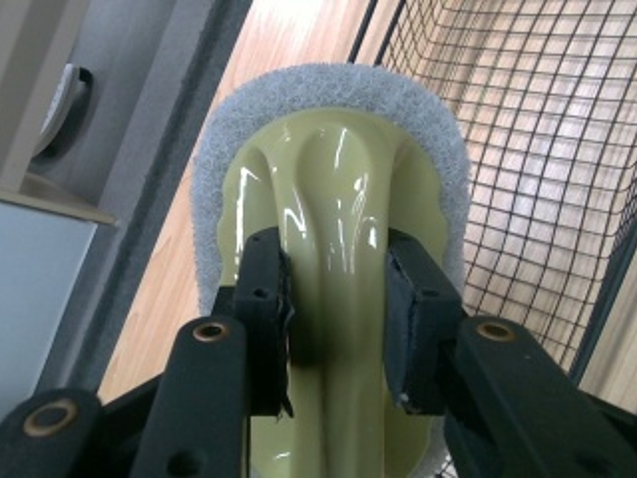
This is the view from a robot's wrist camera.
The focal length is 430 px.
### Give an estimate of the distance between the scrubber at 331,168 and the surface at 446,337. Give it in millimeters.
41 millimeters

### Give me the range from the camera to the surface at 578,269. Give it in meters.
0.258 meters

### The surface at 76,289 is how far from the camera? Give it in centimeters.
134.1 centimeters

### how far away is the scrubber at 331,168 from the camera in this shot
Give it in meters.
0.093 meters

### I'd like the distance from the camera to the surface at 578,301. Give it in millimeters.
256 millimeters

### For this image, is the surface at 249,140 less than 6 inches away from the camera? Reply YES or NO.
YES

